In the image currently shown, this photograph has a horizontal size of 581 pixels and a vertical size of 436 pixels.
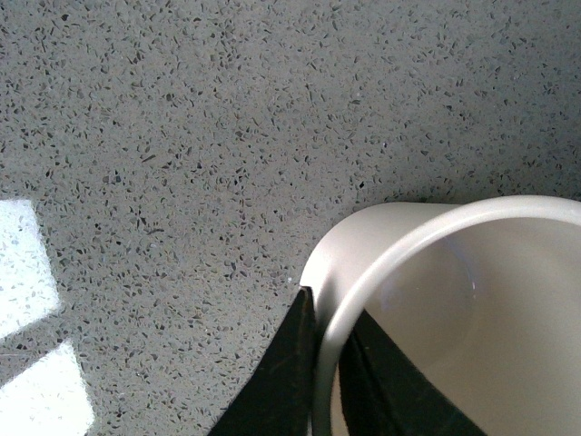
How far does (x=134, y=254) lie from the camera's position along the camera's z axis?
153 millimetres

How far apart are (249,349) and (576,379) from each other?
0.119 metres

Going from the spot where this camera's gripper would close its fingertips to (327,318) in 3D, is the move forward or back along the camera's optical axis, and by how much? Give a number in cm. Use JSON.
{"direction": "back", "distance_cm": 2.1}

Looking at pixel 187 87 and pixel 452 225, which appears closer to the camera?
pixel 452 225

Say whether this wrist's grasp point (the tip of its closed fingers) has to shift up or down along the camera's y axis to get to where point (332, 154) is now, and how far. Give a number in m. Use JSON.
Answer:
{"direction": "up", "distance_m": 0.051}

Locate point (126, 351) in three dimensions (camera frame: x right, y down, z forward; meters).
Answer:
(-0.071, 0.056, 0.157)

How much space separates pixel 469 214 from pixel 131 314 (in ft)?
0.459

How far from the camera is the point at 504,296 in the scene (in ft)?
0.478

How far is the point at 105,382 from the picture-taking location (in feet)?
0.516

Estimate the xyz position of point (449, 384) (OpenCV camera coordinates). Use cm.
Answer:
(6.7, 6.7, 15.1)

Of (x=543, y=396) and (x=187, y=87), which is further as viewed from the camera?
(x=187, y=87)

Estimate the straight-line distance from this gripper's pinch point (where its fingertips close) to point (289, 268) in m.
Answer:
0.058

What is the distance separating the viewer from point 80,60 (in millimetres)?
146

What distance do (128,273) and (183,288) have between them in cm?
2.4

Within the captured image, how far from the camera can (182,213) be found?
15.3 cm

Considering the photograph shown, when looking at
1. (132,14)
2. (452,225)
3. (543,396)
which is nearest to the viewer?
(452,225)

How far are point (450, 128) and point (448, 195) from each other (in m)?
0.030

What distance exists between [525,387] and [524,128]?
0.109 m

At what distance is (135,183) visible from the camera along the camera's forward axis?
0.150m

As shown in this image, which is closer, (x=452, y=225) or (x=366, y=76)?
(x=452, y=225)

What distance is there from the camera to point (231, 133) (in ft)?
0.495

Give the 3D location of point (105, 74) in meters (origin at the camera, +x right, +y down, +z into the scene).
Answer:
(-0.075, -0.061, 0.147)

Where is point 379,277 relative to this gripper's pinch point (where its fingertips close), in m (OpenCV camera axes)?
(0.009, -0.011, -0.029)

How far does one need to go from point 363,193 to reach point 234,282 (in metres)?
0.068

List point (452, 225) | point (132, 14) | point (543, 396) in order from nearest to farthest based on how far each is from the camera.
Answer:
point (452, 225) < point (543, 396) < point (132, 14)

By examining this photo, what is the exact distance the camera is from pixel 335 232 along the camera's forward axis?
0.145 metres

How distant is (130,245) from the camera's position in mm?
152
